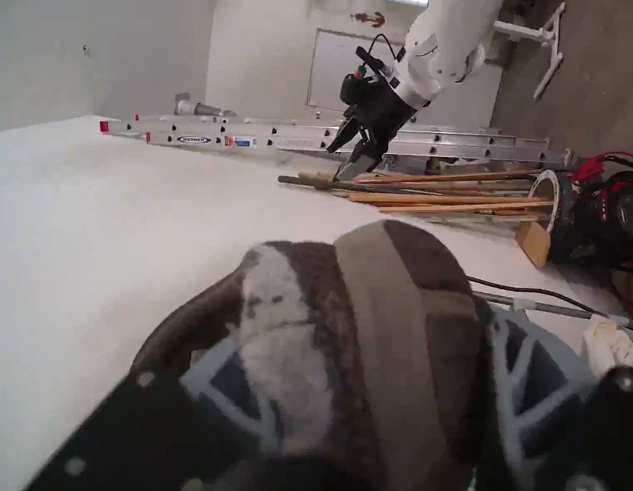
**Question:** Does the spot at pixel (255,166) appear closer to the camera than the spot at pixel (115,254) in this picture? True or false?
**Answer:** False.

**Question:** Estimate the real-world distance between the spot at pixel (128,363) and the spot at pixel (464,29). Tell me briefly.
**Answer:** Estimated: 2.8 ft.

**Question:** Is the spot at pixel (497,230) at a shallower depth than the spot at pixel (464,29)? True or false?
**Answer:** False.

